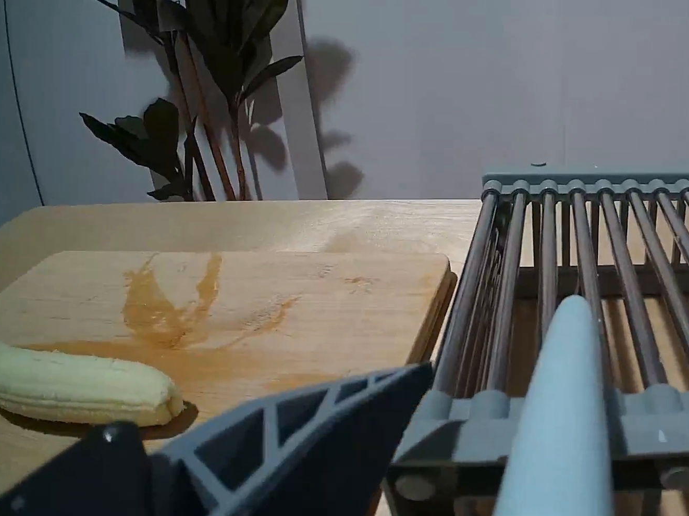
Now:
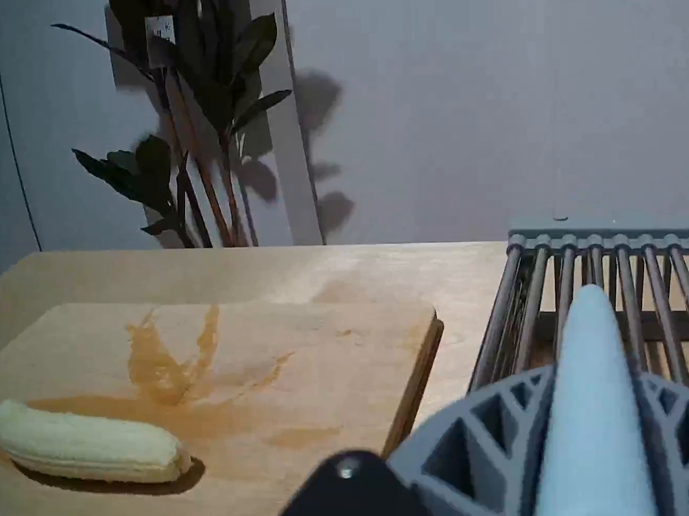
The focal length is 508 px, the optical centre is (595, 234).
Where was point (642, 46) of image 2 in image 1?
[659, 20]
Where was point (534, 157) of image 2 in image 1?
[546, 132]
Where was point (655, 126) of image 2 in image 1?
[669, 103]
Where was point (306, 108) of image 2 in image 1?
[317, 75]
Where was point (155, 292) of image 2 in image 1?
[156, 242]
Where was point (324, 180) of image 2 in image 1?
[333, 149]
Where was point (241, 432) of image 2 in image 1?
[239, 375]
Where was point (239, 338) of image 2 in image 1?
[242, 284]
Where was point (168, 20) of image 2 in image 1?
out of view
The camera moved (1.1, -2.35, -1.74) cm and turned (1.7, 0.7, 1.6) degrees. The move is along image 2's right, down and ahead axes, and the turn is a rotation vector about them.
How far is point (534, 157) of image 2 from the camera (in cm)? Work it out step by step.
In image 1: (546, 132)
Lens distortion: small
Without the rotation = (546, 132) rotated by (-1.7, -0.7, -1.6) degrees = (537, 149)
Shift in y = 149 - 157 = -8 px, too small to triangulate
Estimated depth ≈ 163.8 cm
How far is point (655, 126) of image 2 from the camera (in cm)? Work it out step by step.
In image 1: (669, 103)
Lens distortion: small
Without the rotation = (669, 103) rotated by (-1.7, -0.7, -1.6) degrees = (659, 117)
Shift in y = 117 - 126 = -9 px, too small to triangulate
Estimated depth ≈ 143.5 cm
